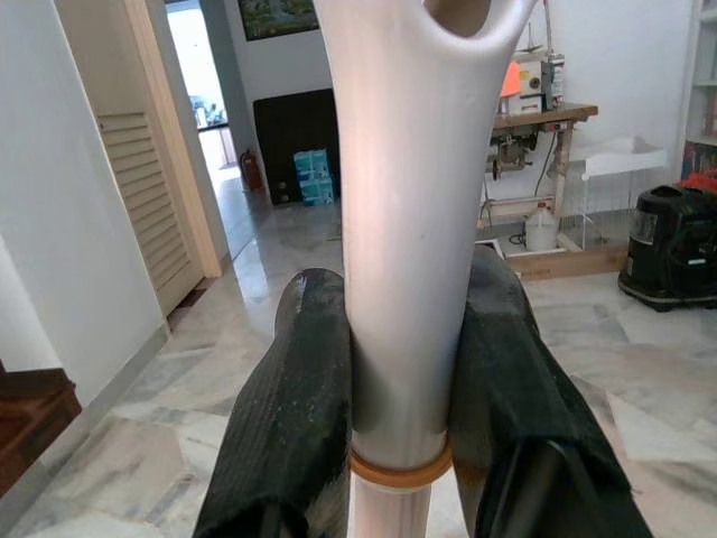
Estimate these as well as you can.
camera to point (240,419) distance pls
In centimeters, please. Just the number. 5.8
Depth reading at point (383,391) in centimeters? Just the number. 7.8
What distance is point (410,95) from the camera at in centimeters? Just the number. 5.9
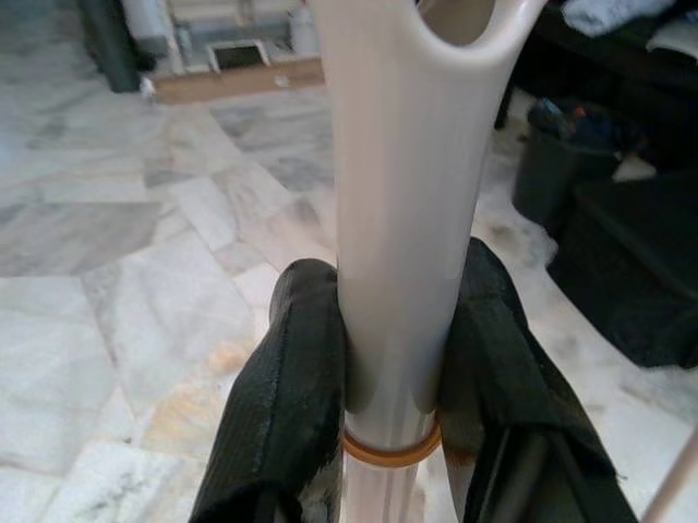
camera to point (410,429) distance pls
In centimeters, please. Just the number. 9.1
Depth reading at point (142,276) in centimeters? Just the number. 106.5
What distance is point (590,148) from the camera at in centimeters? Just the number. 107.7
